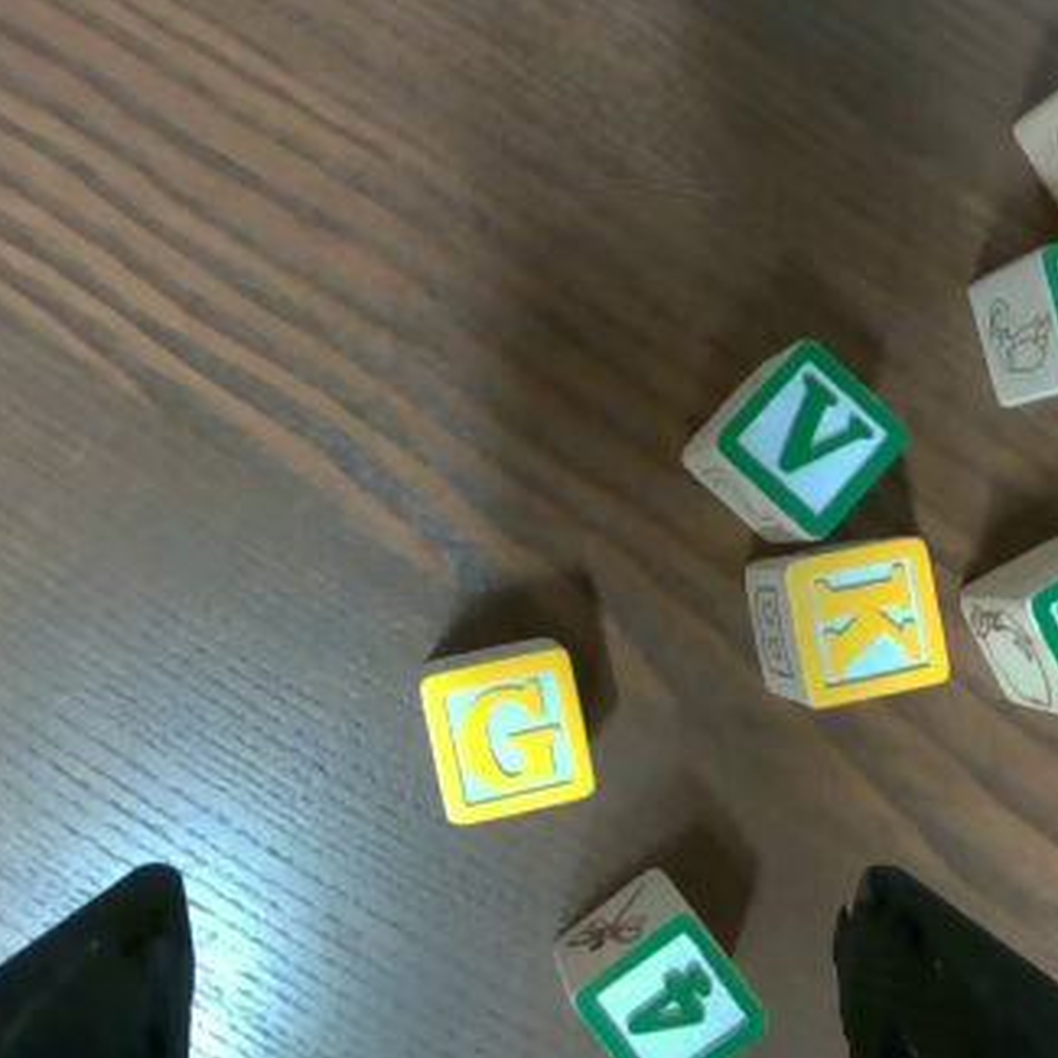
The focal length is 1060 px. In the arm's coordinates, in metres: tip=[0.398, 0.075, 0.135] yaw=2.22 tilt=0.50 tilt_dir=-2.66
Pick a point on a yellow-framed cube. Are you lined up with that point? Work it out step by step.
Yellow-framed cube: at (496, 695)
Spot straight below the gripper: (451, 748)
Error right in the image ≈ 0.009 m
Error up in the image ≈ 0.010 m
Image right, in the arm's axes = (cos(yaw), sin(yaw)) = (cos(2.22), sin(2.22)) = (-0.605, 0.797)
Image up, in the arm's axes = (-sin(yaw), cos(yaw)) = (-0.797, -0.605)
Move = error right × image right + error up × image up = 0.009 × (-0.605, 0.797) + 0.010 × (-0.797, -0.605) = (-0.013, 0.001) m
Target = tip + move = (0.398, 0.075) + (-0.013, 0.001) = (0.385, 0.076) m
Length of the move = √((-0.013)² + 0.001²) = 0.013 m
Lined up (within 0.02 m)? 0.013 < 0.02, so yes
